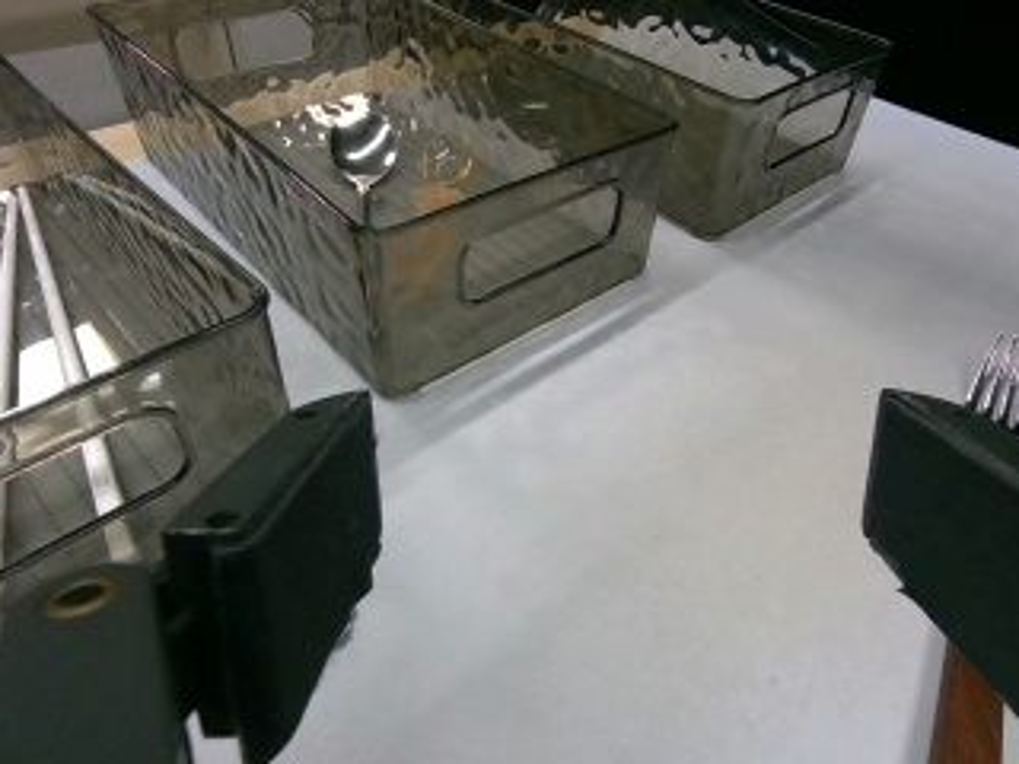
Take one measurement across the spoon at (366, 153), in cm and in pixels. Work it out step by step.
Physical size ≈ 3.7 cm
Edges: (338, 168), (397, 138)
Apparent size = √((397 − 338)² + (168 − 138)²) = 66 px
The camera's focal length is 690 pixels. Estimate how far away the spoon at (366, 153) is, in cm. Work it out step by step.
Distance from the camera = focal length × physical size / apparent size = 690 × 3.7 / 66 = 38.7 cm
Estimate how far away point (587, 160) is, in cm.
26.1
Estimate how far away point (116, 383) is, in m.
0.17
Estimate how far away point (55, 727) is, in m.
0.05
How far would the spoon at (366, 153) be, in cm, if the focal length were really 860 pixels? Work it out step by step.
Distance from the camera = focal length × physical size / apparent size = 860 × 3.7 / 66 = 48.2 cm
